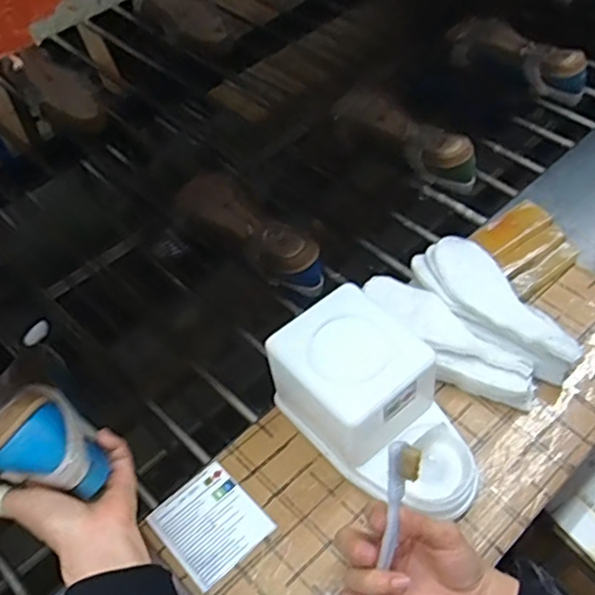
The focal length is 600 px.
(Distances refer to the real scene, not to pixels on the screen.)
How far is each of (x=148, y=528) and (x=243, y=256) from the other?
1.108 ft

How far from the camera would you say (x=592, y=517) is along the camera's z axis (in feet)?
2.29

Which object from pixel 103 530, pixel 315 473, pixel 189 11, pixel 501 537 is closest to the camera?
pixel 103 530

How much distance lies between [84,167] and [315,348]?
631 mm

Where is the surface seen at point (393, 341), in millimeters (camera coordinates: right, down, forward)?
(75, 36, 465)

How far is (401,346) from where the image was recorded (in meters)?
0.46

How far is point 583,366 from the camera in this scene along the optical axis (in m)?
0.55

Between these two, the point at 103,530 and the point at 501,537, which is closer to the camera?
the point at 103,530

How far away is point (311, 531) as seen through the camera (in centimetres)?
48.2

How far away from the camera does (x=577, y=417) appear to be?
1.707ft

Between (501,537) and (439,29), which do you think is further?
(439,29)

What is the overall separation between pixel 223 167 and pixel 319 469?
65.7 cm

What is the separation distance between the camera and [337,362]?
18.05 inches

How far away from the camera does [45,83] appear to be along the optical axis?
954mm

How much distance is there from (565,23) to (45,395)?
3.500 feet

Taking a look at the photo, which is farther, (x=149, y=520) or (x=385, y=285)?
(x=385, y=285)

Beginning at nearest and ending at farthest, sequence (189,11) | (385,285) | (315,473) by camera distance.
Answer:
(315,473) → (385,285) → (189,11)

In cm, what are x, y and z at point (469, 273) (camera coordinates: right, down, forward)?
(17.0, -2.2, 58.3)

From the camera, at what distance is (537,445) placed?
1.665 ft

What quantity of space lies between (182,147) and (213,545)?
71.1 centimetres

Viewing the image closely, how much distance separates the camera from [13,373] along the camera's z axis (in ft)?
1.75

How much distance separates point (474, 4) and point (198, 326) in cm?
78.1

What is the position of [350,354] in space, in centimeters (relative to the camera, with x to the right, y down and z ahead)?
(4.2, 4.5, 46.2)
